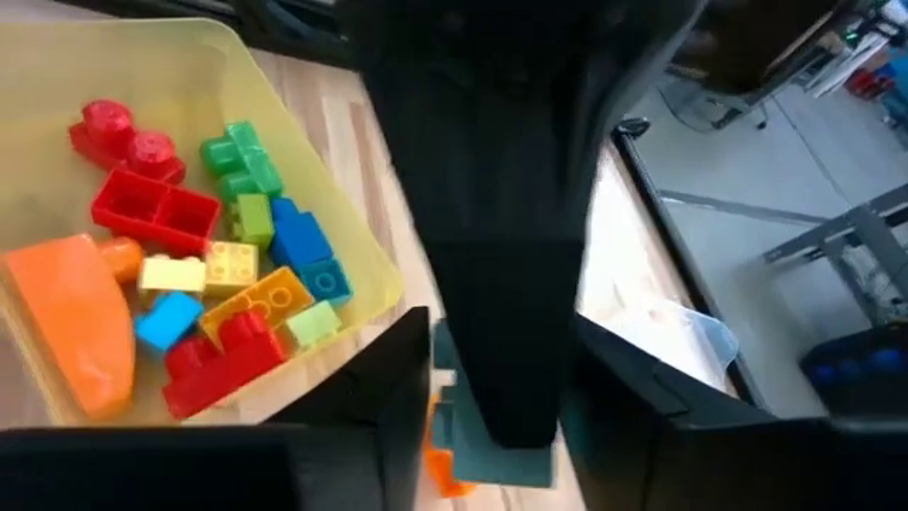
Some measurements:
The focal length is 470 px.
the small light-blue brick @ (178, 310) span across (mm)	23
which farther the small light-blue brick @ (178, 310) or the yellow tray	yellow tray
